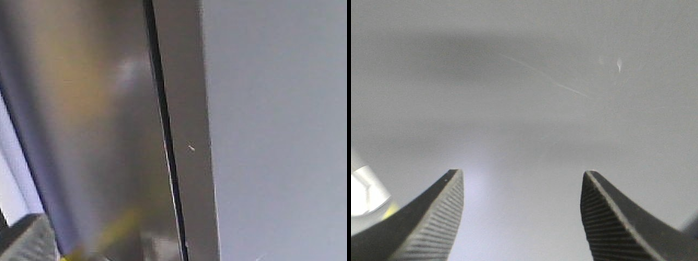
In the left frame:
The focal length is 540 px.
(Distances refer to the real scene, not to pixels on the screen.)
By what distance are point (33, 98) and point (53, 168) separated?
17.7 centimetres

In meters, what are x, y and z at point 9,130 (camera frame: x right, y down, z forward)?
(-0.340, -0.002, 1.166)

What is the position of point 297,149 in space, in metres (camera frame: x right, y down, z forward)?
(0.152, 0.024, 0.661)

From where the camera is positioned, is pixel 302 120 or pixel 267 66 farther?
pixel 302 120

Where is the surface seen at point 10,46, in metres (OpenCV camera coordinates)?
(-0.269, -0.139, 0.922)

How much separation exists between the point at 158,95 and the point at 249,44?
0.400ft

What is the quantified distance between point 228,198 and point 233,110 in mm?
119

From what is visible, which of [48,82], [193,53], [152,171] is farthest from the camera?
[48,82]

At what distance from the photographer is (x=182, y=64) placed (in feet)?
1.671

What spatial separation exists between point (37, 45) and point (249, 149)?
388mm

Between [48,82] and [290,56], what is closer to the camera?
[290,56]

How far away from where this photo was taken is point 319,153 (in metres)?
0.707

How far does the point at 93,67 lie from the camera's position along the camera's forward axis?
0.682 meters

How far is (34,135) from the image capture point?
1.090 metres

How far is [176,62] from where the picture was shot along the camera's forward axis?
514mm

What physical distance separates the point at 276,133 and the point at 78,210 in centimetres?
59.8

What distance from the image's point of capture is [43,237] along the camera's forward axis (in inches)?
4.02

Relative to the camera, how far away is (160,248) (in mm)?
815

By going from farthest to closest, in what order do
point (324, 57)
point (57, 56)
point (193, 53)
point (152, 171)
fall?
point (57, 56), point (152, 171), point (324, 57), point (193, 53)

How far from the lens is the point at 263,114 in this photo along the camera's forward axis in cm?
57.5

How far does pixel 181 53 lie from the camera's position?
501 mm

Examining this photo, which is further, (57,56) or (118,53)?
(57,56)

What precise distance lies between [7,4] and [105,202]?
34.9cm
